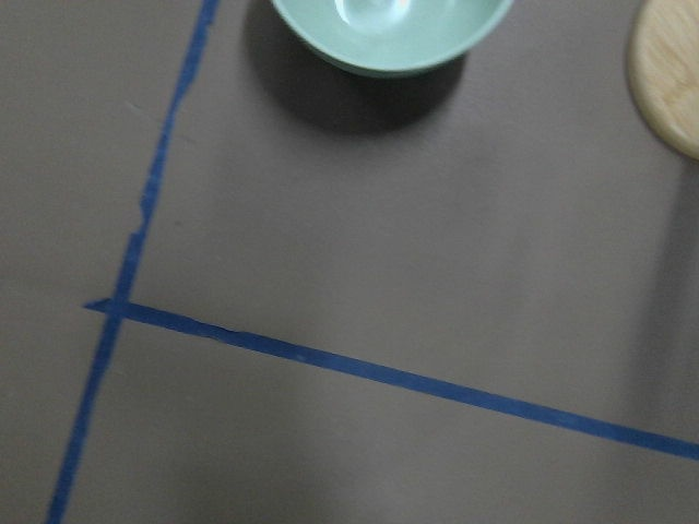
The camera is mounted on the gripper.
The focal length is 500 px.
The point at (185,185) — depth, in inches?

11.8

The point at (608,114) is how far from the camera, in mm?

311

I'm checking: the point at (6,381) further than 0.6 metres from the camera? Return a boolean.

False

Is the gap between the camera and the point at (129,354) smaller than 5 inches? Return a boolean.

False

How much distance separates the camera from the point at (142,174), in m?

0.298

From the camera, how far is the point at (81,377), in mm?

295

